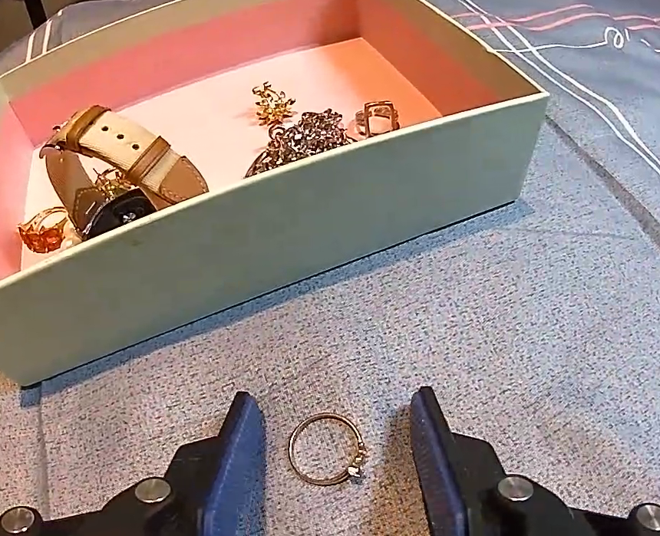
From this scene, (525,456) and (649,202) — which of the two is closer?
(525,456)

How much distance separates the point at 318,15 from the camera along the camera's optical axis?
229mm

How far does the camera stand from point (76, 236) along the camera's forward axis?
17.1 cm

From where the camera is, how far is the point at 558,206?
0.169 meters

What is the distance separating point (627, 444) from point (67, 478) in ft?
0.540

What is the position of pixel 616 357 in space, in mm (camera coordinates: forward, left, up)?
(128, -91, -28)

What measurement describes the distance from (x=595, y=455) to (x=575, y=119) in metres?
0.166

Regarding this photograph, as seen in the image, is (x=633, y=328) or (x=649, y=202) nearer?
(x=633, y=328)

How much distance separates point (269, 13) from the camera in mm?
218

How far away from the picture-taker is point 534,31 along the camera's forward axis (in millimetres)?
270

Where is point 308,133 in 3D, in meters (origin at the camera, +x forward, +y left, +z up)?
(0.190, 0.009, 0.055)

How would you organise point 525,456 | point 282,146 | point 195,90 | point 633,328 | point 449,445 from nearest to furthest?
1. point 449,445
2. point 525,456
3. point 633,328
4. point 282,146
5. point 195,90

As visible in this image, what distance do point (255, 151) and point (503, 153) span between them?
102mm

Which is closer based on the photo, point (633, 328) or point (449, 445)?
point (449, 445)

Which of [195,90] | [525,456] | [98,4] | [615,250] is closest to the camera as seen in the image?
[525,456]

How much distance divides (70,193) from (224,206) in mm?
82

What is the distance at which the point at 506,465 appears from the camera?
111mm

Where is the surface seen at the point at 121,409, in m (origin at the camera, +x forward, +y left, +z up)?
(0.126, 0.062, -0.042)

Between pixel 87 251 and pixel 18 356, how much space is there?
0.170 feet

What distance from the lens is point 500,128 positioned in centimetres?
13.3

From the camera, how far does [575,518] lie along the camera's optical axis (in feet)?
0.223

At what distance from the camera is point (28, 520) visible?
6.1 cm

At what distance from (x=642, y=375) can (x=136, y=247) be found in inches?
6.04
